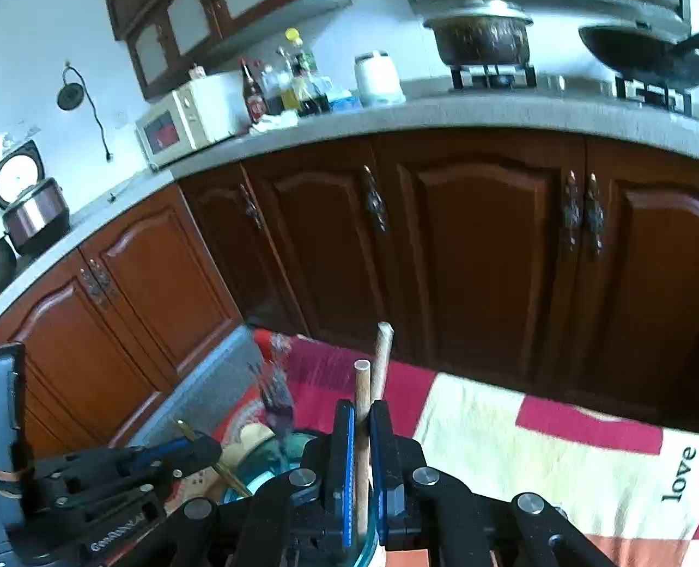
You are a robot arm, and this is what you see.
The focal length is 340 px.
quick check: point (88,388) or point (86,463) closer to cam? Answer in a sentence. Pretty sure it's point (86,463).
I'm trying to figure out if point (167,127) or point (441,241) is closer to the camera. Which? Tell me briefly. Closer: point (441,241)
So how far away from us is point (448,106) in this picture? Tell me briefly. Roughly 48.9 centimetres.
